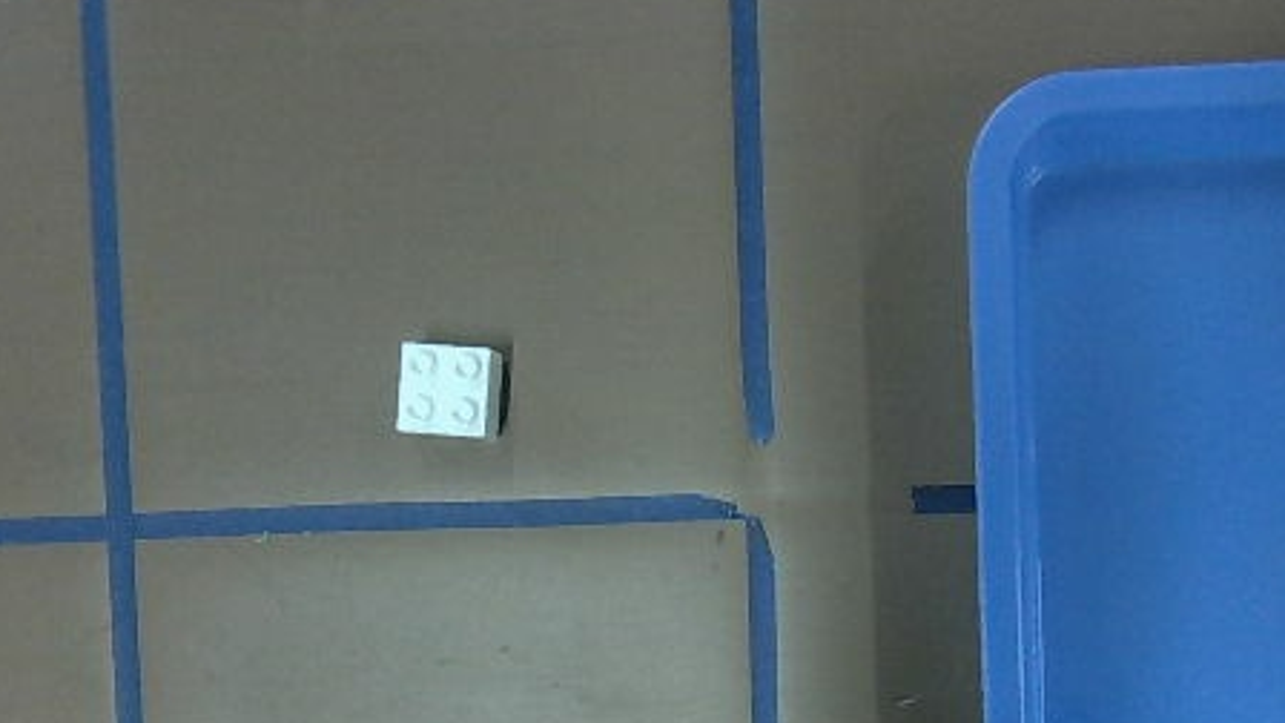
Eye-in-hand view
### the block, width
3.7 cm

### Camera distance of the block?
48.0 cm

